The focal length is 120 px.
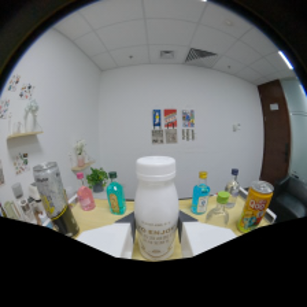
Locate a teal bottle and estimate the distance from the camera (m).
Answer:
[115,195], 0.237 m

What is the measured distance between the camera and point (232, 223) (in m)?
0.175

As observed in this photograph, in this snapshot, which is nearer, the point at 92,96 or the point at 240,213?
the point at 240,213

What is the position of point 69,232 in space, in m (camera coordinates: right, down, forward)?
(-0.154, 0.143, 0.138)

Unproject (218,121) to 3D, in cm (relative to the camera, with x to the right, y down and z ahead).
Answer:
(115.8, -58.9, 185.4)

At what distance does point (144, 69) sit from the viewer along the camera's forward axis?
173.4 centimetres

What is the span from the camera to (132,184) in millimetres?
2065

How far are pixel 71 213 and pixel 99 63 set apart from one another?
7.449 feet

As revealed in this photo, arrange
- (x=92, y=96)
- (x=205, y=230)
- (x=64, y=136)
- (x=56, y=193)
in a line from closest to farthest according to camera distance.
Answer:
1. (x=205, y=230)
2. (x=56, y=193)
3. (x=64, y=136)
4. (x=92, y=96)

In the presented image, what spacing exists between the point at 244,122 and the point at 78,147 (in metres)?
2.850

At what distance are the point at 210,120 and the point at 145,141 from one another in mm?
1179

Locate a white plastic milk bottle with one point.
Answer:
(156, 206)

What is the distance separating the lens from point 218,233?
63 millimetres

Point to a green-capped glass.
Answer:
(221,208)

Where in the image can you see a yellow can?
(252, 206)

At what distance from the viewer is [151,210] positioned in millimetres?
93

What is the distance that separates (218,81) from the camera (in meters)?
1.728

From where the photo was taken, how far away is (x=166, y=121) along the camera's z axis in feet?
6.160

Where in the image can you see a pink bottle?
(85, 196)

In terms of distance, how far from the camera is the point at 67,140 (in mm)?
1107

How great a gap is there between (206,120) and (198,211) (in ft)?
6.397

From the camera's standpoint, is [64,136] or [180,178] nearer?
[64,136]

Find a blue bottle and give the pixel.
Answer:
[200,195]
